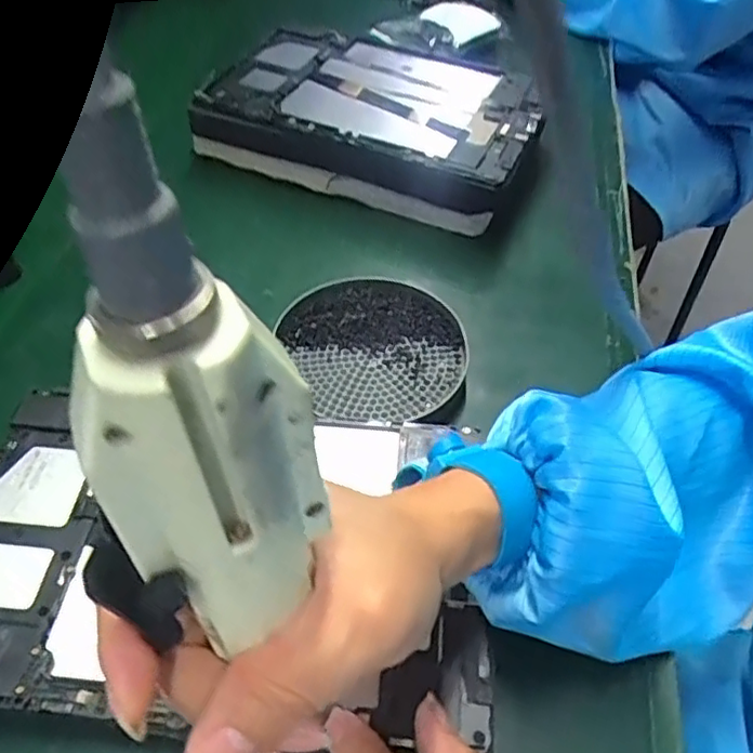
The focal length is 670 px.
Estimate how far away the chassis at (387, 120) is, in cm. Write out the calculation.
Edges: (216, 76), (519, 166)
Actual span ~ 24.5 cm
Span in pixels = sqrt((519 - 216)**2 + (166 - 76)**2) = 316 px
Distance from the camera = focal length * actual span / span in pixels = 670 * 24.5 / 316 = 51.9 cm
